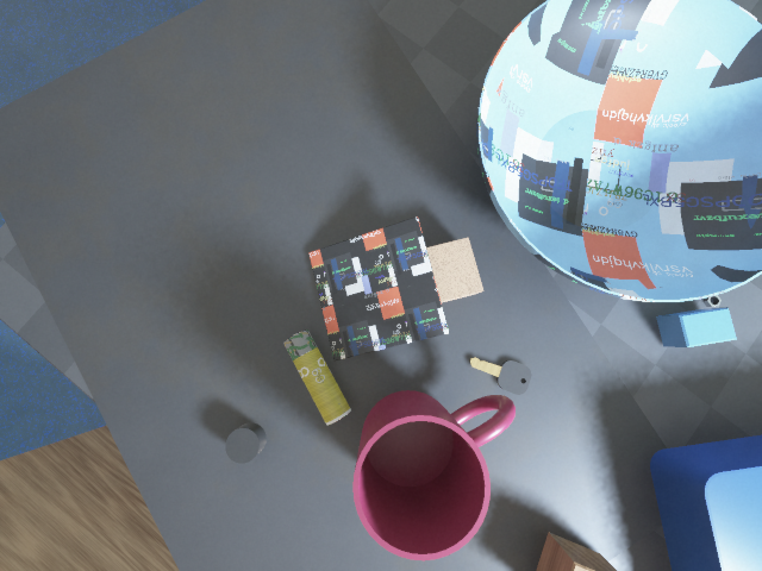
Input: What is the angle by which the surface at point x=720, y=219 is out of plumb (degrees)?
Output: Approximately 52°.
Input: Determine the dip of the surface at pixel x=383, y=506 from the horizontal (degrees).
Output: Approximately 90°.
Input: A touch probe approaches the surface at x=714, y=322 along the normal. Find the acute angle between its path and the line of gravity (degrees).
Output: Approximately 0°.
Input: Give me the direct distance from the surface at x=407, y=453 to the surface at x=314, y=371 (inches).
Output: Approximately 3.7 inches.
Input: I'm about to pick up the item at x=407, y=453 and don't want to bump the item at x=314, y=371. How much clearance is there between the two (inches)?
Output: Approximately 0.5 inches.
